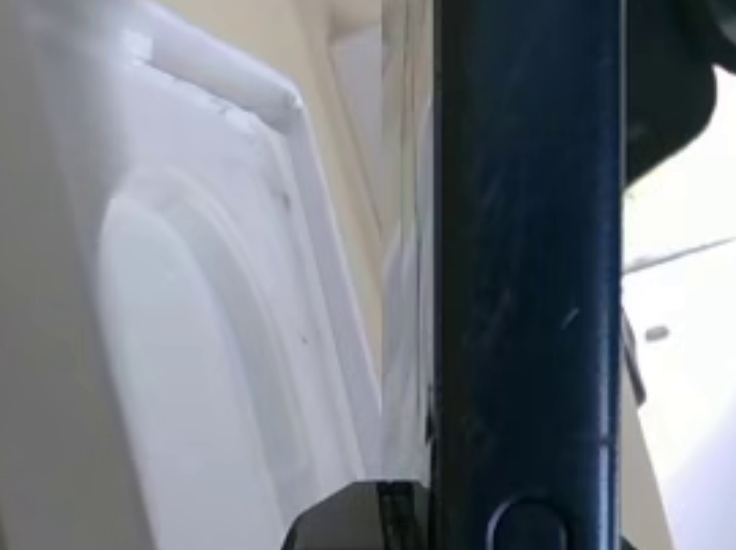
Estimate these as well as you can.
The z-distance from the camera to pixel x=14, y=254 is 149 millimeters.
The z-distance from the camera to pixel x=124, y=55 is 200 millimeters.
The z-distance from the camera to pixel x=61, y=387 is 145 millimeters.
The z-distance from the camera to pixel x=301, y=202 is 249 millimeters.
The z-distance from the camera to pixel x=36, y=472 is 142 millimeters.
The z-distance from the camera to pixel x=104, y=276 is 178 millimeters.
